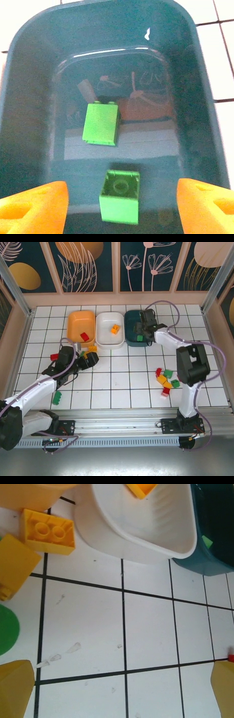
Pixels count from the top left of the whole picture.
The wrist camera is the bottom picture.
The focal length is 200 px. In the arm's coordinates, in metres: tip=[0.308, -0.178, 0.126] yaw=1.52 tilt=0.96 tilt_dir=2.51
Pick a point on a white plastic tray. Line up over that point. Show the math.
White plastic tray: at (110, 530)
Spot straight below the gripper: (42, 664)
Gap right in the picture: about 0.033 m
Gap up in the picture: about 0.123 m
Picture right, in the arm's axes = (cos(yaw), sin(yaw)) = (cos(1.52), sin(1.52)) = (0.051, 0.999)
Picture up, in the arm's axes = (-sin(yaw), cos(yaw)) = (-0.999, 0.051)
Move = gap right * picture right + gap up * picture up = 0.033 * (0.051, 0.999) + 0.123 * (-0.999, 0.051) = (-0.121, 0.039) m
Target = tip + move = (0.308, -0.178) + (-0.121, 0.039) = (0.187, -0.139) m
Distance to move = sqrt((-0.121)^2 + 0.039^2) = 0.127 m
Lined up before moving (within 0.02 m)? 0.127 >= 0.02, so no
